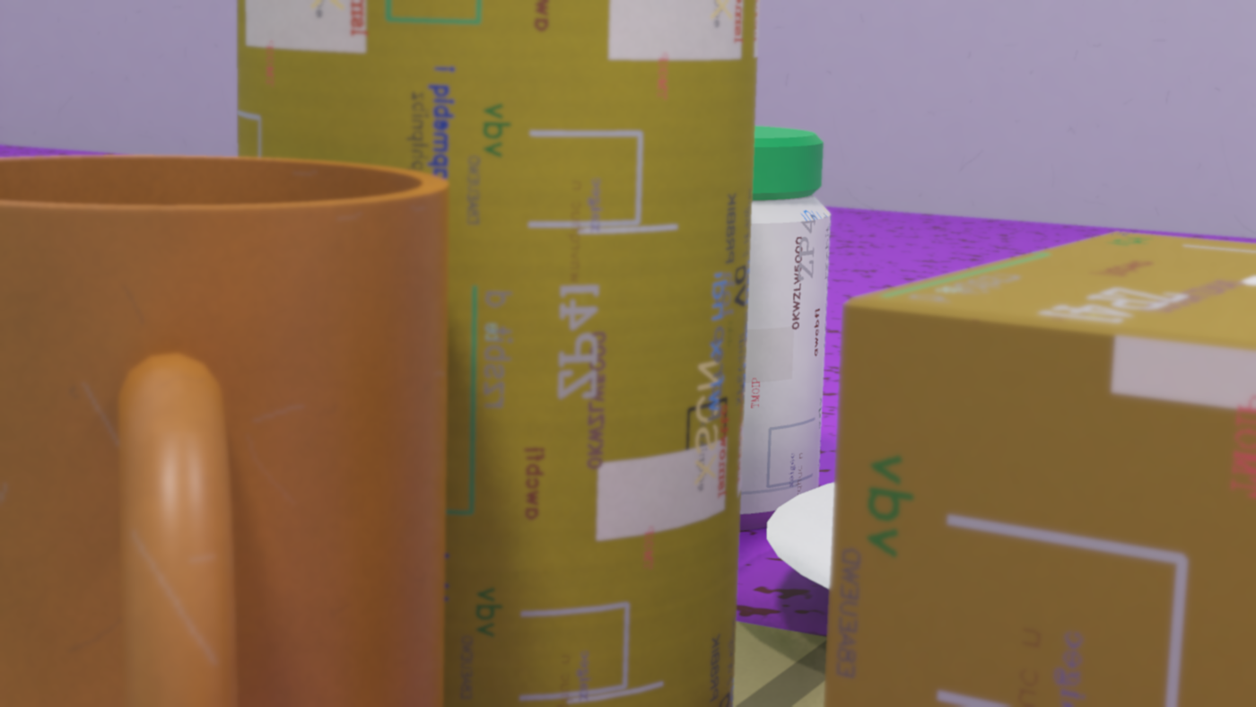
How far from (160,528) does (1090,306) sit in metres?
0.103

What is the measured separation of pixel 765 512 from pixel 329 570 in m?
0.289

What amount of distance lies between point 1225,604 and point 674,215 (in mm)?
100

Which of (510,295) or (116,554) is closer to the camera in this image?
(116,554)

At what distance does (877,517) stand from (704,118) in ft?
0.247

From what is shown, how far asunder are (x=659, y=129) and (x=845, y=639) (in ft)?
0.257

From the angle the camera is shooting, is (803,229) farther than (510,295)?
Yes

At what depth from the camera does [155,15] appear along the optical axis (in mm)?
1534

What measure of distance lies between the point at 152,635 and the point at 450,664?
10.2 cm

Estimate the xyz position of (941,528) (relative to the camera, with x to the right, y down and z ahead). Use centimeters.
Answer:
(3.4, 1.9, 22.1)

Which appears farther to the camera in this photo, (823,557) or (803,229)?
(803,229)

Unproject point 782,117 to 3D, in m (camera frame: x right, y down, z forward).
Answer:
(0.100, -0.153, 1.319)

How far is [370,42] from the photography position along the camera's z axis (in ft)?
0.870

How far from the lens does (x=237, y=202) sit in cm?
26.8

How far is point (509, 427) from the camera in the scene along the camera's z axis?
27.1 cm

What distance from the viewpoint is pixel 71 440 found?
20.8 cm

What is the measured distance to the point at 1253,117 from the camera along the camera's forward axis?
118.7 centimetres

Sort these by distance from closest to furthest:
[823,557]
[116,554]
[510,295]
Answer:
[116,554] < [510,295] < [823,557]

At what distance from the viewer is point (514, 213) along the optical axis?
26.6cm

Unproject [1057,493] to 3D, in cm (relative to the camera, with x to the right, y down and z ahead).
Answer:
(4.5, 1.5, 21.4)

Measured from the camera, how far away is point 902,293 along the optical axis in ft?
0.748

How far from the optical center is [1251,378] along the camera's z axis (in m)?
0.201

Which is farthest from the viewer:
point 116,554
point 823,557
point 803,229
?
point 803,229
